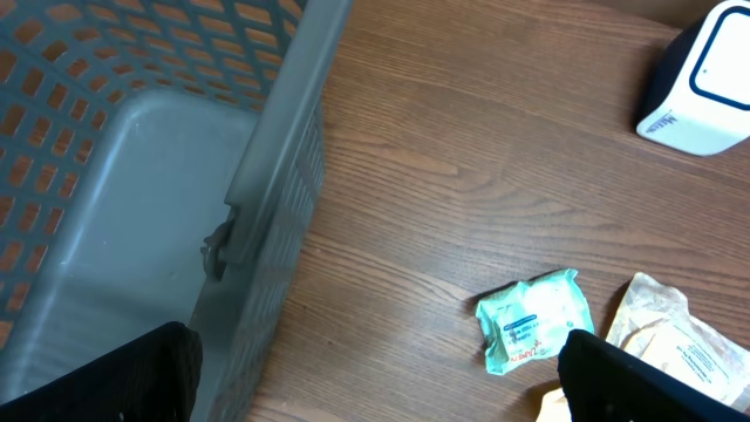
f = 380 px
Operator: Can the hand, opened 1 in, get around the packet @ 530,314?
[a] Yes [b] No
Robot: [b]
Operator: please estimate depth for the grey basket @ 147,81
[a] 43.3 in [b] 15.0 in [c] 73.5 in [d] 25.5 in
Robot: [b]
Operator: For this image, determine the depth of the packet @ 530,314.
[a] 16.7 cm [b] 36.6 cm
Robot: [b]
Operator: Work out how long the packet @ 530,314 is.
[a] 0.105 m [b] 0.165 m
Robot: [a]
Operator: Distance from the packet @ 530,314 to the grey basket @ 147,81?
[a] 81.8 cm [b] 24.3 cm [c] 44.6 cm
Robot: [c]
